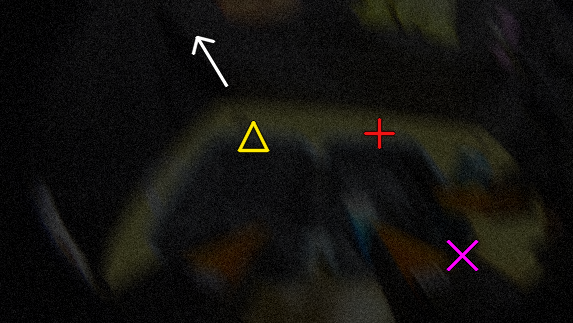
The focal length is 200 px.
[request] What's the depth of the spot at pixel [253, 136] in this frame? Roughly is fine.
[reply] 384mm
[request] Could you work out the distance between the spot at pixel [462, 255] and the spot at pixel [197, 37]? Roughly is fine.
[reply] 879mm
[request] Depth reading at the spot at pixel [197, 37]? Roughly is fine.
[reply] 483mm
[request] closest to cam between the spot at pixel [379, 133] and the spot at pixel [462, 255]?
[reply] the spot at pixel [462, 255]
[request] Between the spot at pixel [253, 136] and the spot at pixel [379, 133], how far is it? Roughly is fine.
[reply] 354mm
